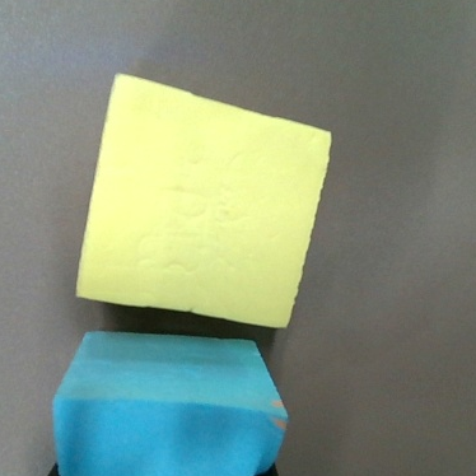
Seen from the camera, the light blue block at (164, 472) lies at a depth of 12.8 cm.
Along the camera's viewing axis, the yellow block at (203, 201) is 13.3 cm out.
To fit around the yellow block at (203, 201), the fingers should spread 6.2 cm.
